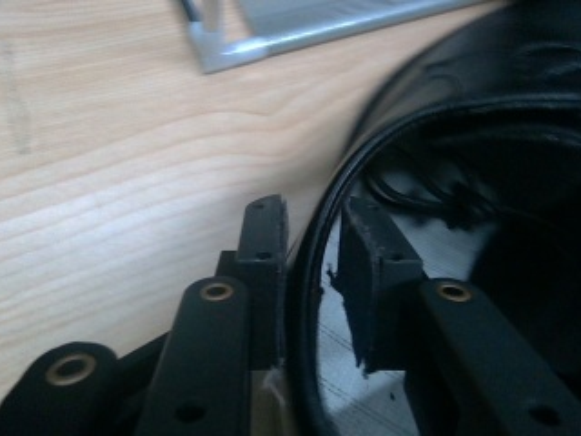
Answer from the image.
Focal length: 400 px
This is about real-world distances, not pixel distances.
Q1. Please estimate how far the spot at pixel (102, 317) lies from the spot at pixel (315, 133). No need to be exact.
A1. Approx. 0.13 meters.

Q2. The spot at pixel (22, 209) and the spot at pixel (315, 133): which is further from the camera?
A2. The spot at pixel (315, 133).

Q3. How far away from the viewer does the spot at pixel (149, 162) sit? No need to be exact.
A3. Approx. 0.19 meters.

